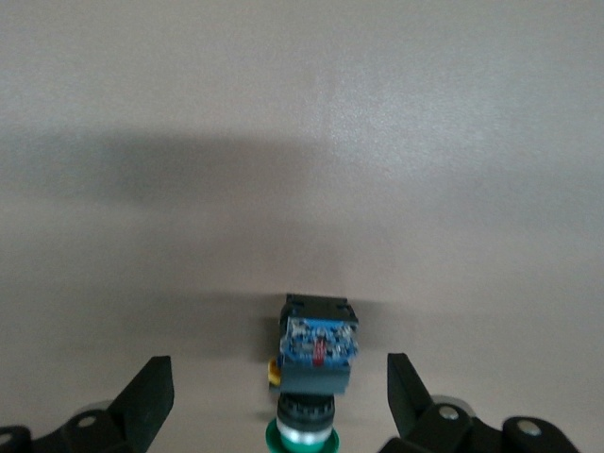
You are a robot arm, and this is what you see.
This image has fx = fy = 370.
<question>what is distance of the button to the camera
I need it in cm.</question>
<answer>16.9 cm.</answer>
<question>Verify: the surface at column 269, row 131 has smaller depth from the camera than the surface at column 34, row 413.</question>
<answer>Yes.</answer>
